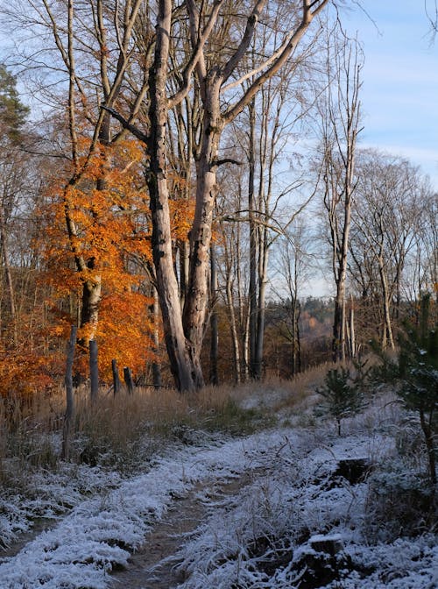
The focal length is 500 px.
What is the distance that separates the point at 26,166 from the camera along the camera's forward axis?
24.2m

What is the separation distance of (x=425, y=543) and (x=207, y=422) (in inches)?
241

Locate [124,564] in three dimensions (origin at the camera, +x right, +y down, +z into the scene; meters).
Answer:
(-0.63, 1.81, 3.38)

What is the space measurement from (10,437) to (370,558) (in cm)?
413

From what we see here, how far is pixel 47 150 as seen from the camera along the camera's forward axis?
58.5ft

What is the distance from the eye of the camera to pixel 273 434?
782cm

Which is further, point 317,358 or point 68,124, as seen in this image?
point 317,358

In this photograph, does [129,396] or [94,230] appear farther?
[94,230]

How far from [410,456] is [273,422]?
19.0 feet

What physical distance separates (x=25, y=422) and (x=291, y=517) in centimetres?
385

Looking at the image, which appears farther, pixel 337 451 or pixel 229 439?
pixel 229 439

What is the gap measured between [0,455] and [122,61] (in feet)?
48.3

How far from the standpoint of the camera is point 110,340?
642 inches

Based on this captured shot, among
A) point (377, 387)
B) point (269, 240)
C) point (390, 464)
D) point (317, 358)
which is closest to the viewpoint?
point (390, 464)

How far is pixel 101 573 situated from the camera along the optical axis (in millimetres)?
3105

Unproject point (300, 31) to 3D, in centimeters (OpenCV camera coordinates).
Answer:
(181, -585, 1120)

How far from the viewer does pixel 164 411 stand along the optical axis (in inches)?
311

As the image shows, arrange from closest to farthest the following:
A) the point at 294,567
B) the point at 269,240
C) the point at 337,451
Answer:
the point at 294,567
the point at 337,451
the point at 269,240

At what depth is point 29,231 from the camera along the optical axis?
21.6 meters

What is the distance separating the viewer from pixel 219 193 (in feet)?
78.4

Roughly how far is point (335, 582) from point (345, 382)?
420cm

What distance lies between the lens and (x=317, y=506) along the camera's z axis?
3238 mm

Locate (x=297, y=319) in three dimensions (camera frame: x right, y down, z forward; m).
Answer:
(6.26, 1.99, 40.16)
